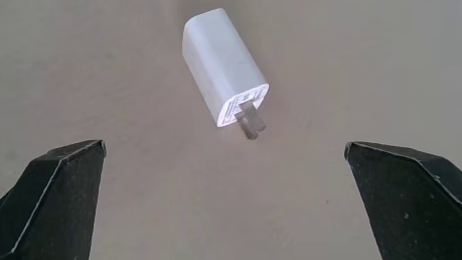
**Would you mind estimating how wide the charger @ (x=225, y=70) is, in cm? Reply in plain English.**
To grasp the charger @ (x=225, y=70), the gripper must open about 3.4 centimeters.

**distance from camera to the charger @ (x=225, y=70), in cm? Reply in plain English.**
From the lens, the charger @ (x=225, y=70) is about 19.6 centimeters away.

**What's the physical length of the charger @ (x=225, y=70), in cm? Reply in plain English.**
The maximum extent of the charger @ (x=225, y=70) is roughly 6.9 centimeters.

